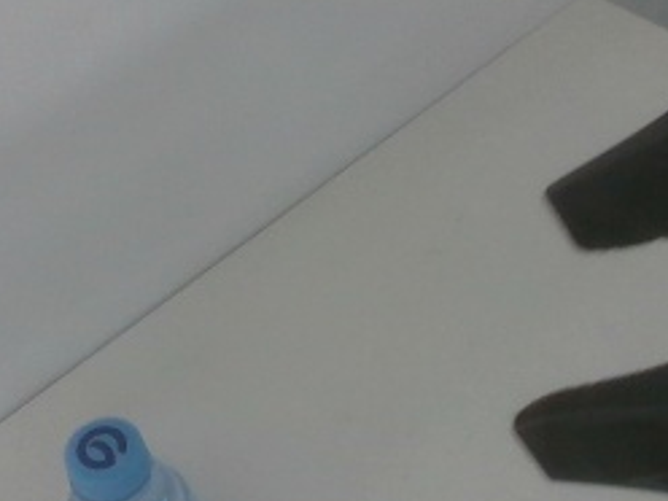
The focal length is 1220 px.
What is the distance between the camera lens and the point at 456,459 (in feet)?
2.081

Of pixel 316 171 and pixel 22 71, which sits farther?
pixel 316 171

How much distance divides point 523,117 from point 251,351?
248 mm

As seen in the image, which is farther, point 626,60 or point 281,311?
point 626,60

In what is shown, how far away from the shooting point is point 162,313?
0.718m

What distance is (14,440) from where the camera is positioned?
0.666 m

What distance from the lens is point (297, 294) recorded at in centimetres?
71.8

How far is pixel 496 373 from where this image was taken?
0.669m

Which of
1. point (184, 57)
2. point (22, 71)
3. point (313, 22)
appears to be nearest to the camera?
point (22, 71)

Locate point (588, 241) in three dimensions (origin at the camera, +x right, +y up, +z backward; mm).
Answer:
(64, 2, -307)

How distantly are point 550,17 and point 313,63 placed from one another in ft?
0.769

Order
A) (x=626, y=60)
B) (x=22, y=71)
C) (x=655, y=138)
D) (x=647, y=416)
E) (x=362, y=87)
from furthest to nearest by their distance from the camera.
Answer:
(x=626, y=60) → (x=362, y=87) → (x=22, y=71) → (x=655, y=138) → (x=647, y=416)

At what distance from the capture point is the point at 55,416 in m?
0.675

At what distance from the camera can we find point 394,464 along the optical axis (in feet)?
2.088

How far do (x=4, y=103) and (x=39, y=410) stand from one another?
0.655 ft

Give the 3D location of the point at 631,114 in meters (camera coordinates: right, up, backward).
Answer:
(0.191, 0.087, -0.794)

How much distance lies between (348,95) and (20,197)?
23.3 centimetres

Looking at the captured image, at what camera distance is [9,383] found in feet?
2.173

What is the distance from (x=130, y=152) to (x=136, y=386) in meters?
0.138

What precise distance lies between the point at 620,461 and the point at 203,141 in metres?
0.457

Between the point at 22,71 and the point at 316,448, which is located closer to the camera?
the point at 22,71

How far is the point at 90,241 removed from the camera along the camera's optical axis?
0.650 metres

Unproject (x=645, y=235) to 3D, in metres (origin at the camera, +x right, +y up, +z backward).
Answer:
(0.075, 0.003, -0.297)
